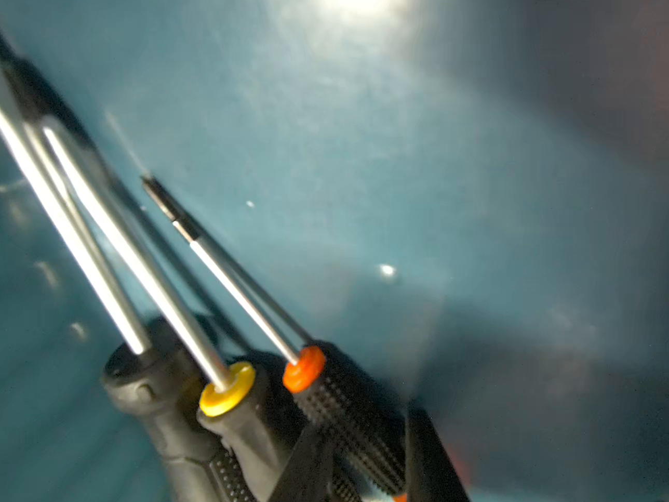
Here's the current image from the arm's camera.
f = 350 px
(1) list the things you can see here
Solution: screwdrivers, blue surface, dark gripper fingers
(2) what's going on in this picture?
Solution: a few screwdrivers with dark handles lie on a shiny blue surface, with the dark tips of a gripper poking in at the bottom.
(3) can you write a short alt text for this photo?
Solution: screwdrivers lying on a glossy blue surface near a gripper.
(4) In this picture, how far from the camera is point (122, 173)? [inches]
Solution: I'd say 3 in.
(5) In this picture, how far from the camera is the orange-collared screwdriver located at (304, 368)? [inches]
Solution: Around 3 in.
(6) Distance of point (399, 487) from the lens? [inches]
Solution: It's about 4 in away.
